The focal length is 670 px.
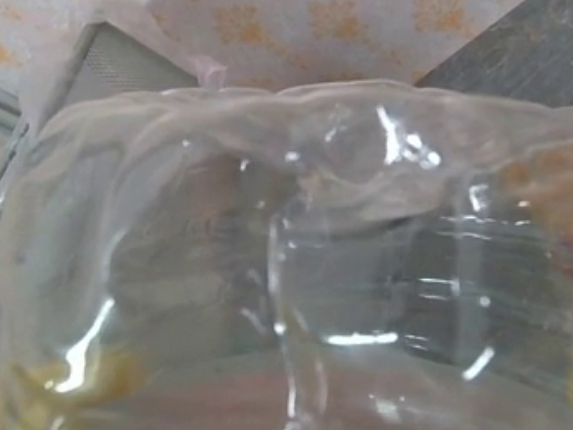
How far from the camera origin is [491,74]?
516 mm

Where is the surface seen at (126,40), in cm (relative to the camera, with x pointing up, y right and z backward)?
(11.8, -10.7, -45.5)

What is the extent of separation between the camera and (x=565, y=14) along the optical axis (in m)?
0.463

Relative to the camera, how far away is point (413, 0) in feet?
1.813

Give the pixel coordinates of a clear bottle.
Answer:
(369, 310)

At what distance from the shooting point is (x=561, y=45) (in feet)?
1.492

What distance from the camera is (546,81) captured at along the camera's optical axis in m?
0.456

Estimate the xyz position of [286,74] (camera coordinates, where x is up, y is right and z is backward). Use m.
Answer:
(0.140, 0.000, -0.664)

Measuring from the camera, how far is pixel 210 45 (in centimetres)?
64.9

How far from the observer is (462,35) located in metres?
0.572

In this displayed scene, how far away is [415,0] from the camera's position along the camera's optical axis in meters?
0.552
